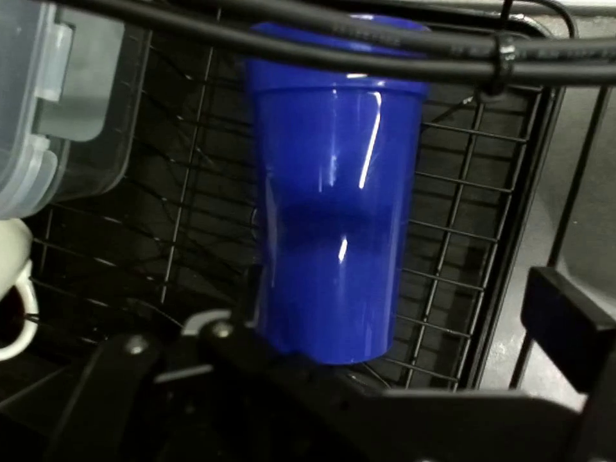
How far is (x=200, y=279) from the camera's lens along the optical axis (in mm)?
329

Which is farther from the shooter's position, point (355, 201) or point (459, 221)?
point (459, 221)

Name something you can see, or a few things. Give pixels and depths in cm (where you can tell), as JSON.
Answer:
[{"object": "black wire dish rack", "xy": [518, 224]}, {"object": "glossy blue tapered cup", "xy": [337, 193], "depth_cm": 20.9}]

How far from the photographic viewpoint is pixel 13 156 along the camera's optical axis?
0.197m

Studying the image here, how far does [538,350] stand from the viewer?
29.3 centimetres

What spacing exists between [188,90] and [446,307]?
0.221m

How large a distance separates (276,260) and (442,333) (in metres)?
0.118

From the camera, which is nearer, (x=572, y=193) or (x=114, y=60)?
(x=114, y=60)

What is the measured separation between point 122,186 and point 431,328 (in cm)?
23.6

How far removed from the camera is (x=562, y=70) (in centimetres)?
9.3

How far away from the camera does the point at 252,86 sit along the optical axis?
0.216 metres

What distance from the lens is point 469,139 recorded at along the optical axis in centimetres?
26.6

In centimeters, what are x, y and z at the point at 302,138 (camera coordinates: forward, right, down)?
(20.8, -0.2, -4.1)

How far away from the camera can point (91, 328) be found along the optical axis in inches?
13.76

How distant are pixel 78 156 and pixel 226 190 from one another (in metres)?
0.114

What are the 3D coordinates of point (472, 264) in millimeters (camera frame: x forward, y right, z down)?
(270, 95, 19)

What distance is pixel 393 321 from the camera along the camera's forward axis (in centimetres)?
23.7

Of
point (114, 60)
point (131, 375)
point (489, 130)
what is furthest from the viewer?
point (489, 130)
